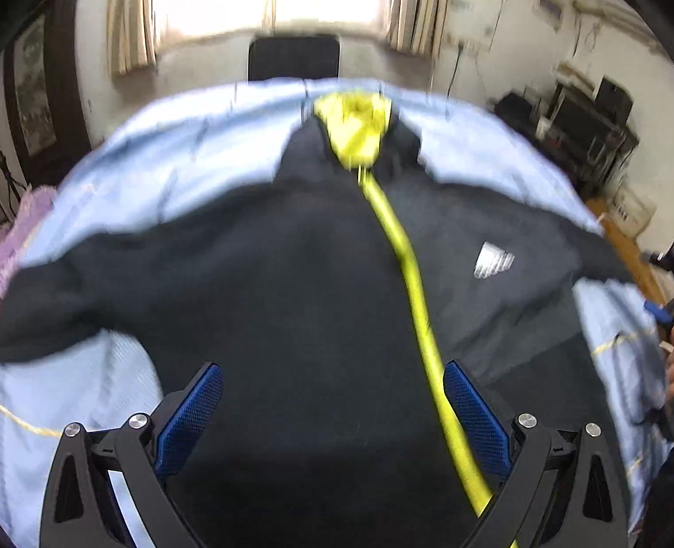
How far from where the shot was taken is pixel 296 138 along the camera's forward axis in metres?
0.325

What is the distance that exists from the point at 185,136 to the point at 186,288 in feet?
0.983

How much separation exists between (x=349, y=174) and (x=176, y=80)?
4.546ft

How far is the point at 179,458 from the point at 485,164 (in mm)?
512

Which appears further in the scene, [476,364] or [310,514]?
[476,364]

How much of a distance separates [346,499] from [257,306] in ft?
0.444

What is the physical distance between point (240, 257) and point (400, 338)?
0.133 meters

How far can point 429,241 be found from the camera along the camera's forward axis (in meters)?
0.228

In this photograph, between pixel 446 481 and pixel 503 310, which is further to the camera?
pixel 503 310

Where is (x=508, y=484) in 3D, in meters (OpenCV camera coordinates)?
(0.040, 0.048, 0.039)

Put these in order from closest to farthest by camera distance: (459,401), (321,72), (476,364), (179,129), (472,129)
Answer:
(459,401) → (476,364) → (179,129) → (472,129) → (321,72)

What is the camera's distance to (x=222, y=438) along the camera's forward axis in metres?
0.123

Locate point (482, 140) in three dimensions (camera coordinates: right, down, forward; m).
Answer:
(0.310, -0.289, 0.472)

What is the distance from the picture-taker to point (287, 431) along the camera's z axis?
0.431ft

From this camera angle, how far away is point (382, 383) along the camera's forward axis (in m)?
0.154

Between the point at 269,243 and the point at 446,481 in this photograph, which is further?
the point at 269,243

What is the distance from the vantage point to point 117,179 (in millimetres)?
277

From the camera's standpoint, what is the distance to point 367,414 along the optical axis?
0.462 feet

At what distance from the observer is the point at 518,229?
260 millimetres

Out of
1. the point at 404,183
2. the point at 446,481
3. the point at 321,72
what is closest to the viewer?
the point at 446,481

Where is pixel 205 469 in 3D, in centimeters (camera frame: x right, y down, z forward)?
(-7.3, 10.7, 10.9)

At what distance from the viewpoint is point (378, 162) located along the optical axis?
0.285 m

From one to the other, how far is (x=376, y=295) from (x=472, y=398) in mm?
114
